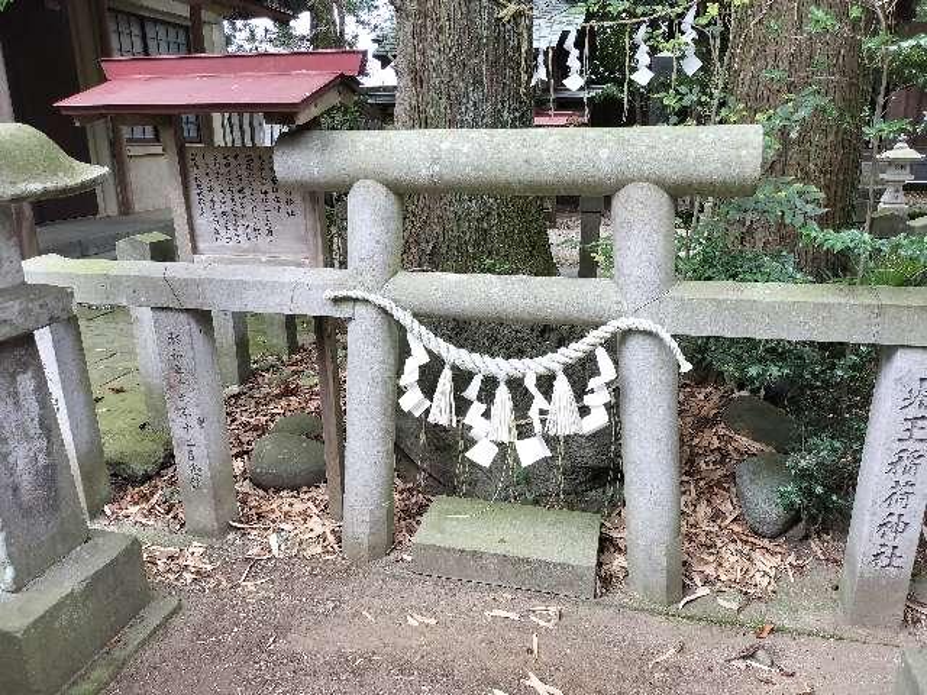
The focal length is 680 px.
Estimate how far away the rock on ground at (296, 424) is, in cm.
470.1
